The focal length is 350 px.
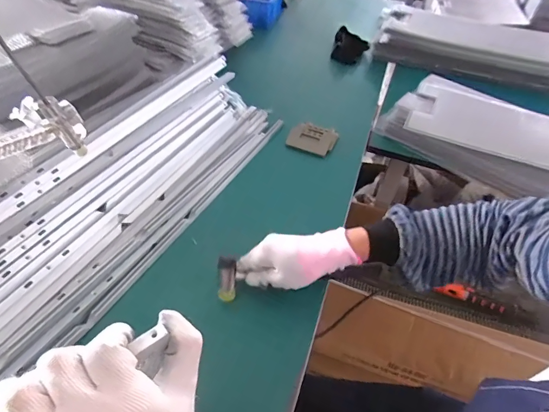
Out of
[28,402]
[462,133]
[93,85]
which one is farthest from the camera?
[462,133]

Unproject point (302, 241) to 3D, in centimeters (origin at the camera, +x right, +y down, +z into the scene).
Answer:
(3.5, 4.4, 43.2)

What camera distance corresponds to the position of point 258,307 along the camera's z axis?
47.4cm

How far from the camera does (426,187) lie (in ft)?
3.85

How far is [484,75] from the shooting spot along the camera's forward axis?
970 mm

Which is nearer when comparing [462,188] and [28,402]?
[28,402]

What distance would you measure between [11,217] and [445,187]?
1.16 metres

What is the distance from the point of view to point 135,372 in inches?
7.87

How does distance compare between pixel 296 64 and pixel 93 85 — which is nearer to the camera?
pixel 93 85

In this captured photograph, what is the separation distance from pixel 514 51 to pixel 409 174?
484mm

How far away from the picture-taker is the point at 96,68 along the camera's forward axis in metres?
0.70

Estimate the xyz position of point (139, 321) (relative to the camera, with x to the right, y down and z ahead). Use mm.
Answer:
(-178, 152, 454)

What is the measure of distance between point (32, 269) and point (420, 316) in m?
0.67

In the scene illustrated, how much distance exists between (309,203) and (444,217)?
39.0 cm

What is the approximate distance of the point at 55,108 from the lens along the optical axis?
226 millimetres

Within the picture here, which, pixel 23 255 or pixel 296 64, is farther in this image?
pixel 296 64

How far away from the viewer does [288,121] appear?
1.29 m

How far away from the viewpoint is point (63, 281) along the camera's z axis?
0.42 meters

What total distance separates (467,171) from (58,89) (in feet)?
2.66

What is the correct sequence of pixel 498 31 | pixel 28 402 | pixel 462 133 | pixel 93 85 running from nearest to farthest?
pixel 28 402 → pixel 93 85 → pixel 462 133 → pixel 498 31

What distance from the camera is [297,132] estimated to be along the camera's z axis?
0.73m

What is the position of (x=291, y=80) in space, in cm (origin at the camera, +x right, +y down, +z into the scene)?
(5.7, -42.8, 118.5)

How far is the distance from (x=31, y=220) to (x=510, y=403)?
0.51 metres
